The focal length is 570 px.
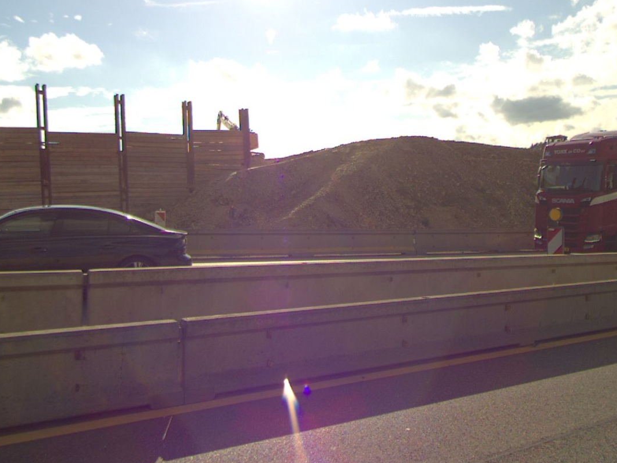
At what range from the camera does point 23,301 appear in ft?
17.8

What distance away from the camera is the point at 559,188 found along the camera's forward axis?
1924 centimetres

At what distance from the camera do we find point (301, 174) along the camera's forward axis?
81.8ft

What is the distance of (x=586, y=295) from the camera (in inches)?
281

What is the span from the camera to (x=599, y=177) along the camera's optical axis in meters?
20.1

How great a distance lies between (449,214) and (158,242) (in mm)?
18614

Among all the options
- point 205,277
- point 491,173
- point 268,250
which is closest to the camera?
point 205,277

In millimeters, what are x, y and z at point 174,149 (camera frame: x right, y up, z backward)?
(-6151, 3602, -25590)

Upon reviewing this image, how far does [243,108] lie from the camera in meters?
27.6

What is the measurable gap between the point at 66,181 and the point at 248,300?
62.8 feet

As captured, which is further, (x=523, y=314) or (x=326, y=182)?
(x=326, y=182)

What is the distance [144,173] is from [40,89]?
531 cm

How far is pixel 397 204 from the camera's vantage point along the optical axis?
2470 cm

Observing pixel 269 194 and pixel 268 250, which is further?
pixel 269 194

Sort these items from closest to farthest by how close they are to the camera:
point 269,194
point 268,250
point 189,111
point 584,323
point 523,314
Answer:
point 523,314 < point 584,323 < point 268,250 < point 269,194 < point 189,111

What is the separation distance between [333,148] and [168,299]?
22.6 m

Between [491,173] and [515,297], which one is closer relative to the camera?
[515,297]

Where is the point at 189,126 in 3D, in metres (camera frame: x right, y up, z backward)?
(-5.56, 4.69, -25.97)

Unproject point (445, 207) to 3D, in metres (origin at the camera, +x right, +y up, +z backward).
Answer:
(6.07, 1.06, -25.63)

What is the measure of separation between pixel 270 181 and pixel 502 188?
522 inches

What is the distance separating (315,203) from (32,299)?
17346 millimetres

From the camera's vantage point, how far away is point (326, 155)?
27058 mm

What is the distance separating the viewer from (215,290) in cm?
630
